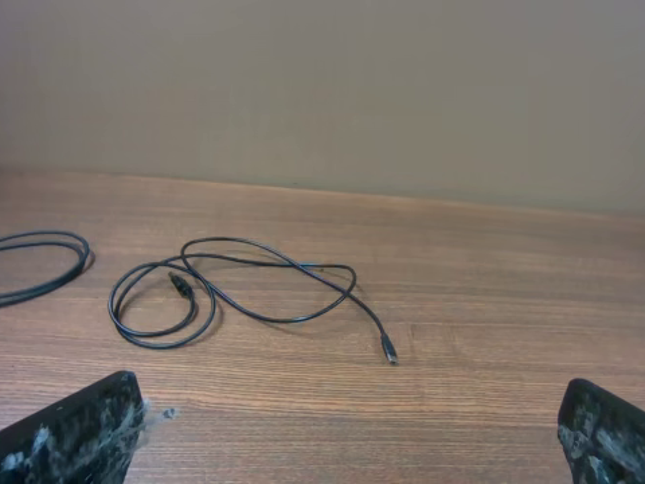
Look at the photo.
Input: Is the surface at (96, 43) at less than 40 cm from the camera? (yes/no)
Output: No
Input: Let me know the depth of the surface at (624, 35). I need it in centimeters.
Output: The camera is 51.8 cm from the surface at (624, 35).
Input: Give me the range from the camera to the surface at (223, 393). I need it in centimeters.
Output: Roughly 30.9 cm from the viewpoint.
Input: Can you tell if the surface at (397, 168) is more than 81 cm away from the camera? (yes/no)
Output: No
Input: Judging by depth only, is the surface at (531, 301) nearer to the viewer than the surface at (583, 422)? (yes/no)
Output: No
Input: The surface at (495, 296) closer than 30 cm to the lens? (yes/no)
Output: No
